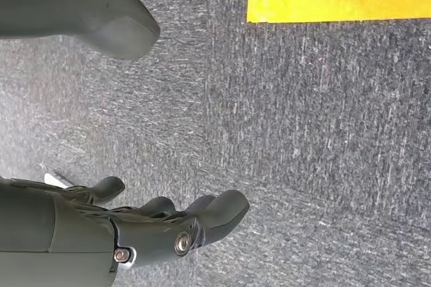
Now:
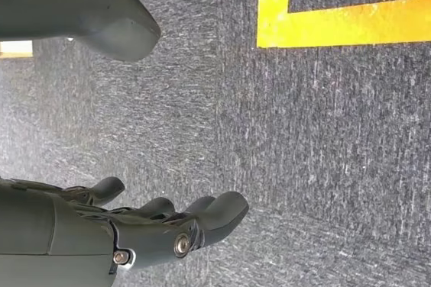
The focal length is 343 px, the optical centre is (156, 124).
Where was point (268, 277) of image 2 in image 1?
[252, 246]
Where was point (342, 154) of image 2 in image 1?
[326, 129]
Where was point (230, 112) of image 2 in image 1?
[219, 87]
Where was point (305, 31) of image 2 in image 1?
[294, 6]
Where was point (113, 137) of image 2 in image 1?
[103, 111]
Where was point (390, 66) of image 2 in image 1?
[376, 42]
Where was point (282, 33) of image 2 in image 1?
[272, 8]
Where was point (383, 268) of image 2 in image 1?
[358, 236]
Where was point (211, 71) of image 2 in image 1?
[201, 45]
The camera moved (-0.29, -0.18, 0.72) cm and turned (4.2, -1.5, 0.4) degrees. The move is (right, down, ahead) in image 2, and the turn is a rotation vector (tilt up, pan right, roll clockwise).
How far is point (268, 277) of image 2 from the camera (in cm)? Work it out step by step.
Same point in image 1: (252, 246)
Lens distortion: small
Corrected for the turn = (252, 246) rotated by (-4.2, 1.5, -0.4) degrees = (266, 276)
Parallax in x = 266 - 268 = -2 px, too small to triangulate
Depth by eye ~ 62.3 cm
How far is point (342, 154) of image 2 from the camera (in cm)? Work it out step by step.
Same point in image 1: (326, 129)
Lens distortion: small
Corrected for the turn = (326, 129) rotated by (-4.2, 1.5, -0.4) degrees = (338, 153)
Parallax in x = 338 - 342 = -4 px, too small to triangulate
Depth by eye ~ 50.7 cm
